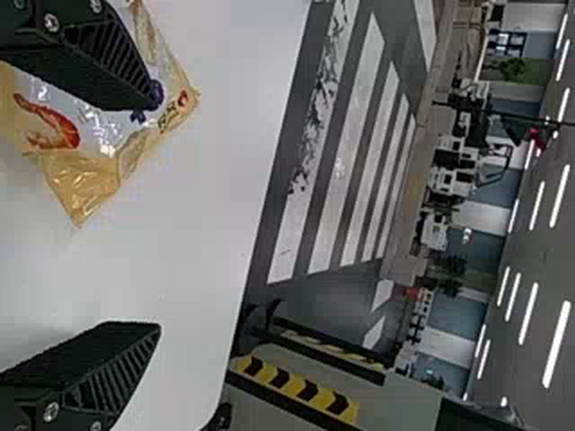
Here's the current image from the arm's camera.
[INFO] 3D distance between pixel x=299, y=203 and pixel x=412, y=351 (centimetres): 1165.8
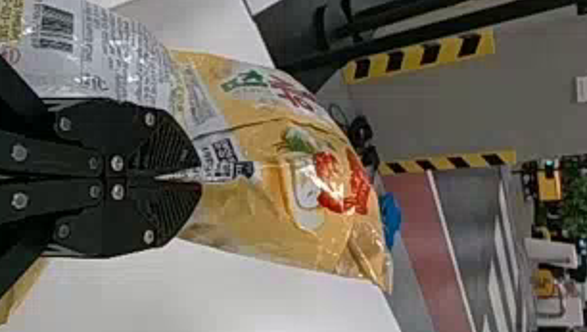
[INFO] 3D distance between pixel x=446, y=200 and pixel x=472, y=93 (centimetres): 197.9
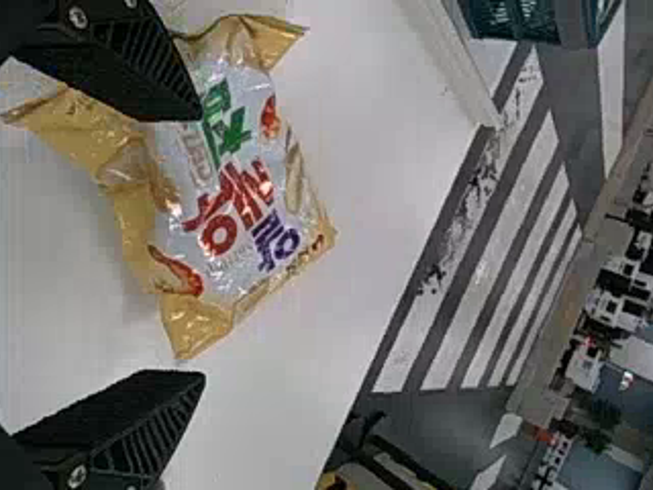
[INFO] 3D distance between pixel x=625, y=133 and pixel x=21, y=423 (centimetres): 708.2
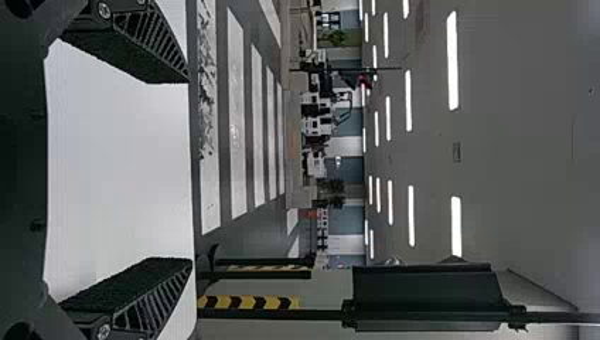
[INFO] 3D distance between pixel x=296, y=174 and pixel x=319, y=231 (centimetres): 507.6
